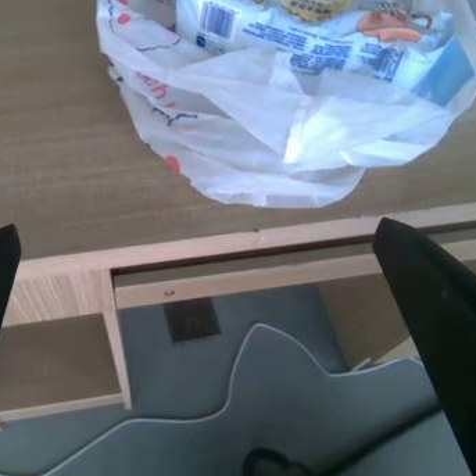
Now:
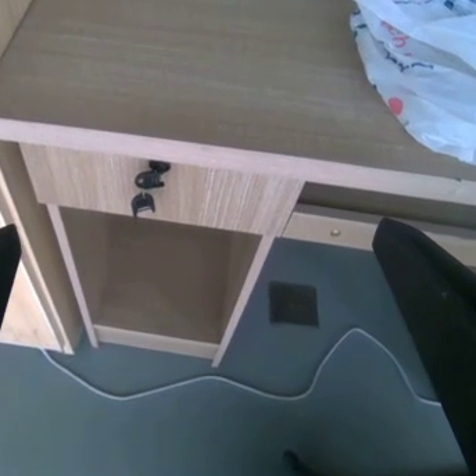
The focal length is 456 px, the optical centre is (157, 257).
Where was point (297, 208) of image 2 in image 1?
[117, 284]
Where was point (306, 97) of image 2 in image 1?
[81, 172]
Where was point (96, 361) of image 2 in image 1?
[4, 445]
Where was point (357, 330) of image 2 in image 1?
[259, 326]
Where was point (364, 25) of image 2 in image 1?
[121, 78]
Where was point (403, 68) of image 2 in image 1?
[170, 121]
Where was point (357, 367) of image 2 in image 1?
[267, 362]
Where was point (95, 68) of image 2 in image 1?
out of view
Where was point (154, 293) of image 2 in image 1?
[42, 358]
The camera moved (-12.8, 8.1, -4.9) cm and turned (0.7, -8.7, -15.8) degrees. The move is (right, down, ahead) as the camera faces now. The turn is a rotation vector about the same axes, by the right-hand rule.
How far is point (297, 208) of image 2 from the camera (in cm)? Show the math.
Match in image 1: (117, 284)
Lens distortion: small
Without the rotation = (117, 284) rotated by (-0.7, 8.7, 15.8) degrees = (179, 287)
Shift in x = 179 − 297 = -118 px
Pixels from centre = 179 − 157 = 22 px
Depth = (focal length × move right − pixels from centre × move ahead) / shift = (456 × (-12.8) − 22 × (-4.9)) / (-118) = (-5836.8 − (-107.8)) / (-118) = -5729 / (-118) = 48.6 cm
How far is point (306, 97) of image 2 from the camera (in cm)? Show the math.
Match in image 1: (81, 172)
Lens distortion: small
Without the rotation = (81, 172) rotated by (-0.7, 8.7, 15.8) degrees = (175, 171)
Shift in x = 175 − 306 = -131 px
Pixels from centre = 175 − 157 = 18 px
Depth = (focal length × move right − pixels from centre × move ahead) / shift = (456 × (-12.8) − 18 × (-4.9)) / (-131) = (-5836.8 − (-88.2)) / (-131) = -5748.6 / (-131) = 43.9 cm
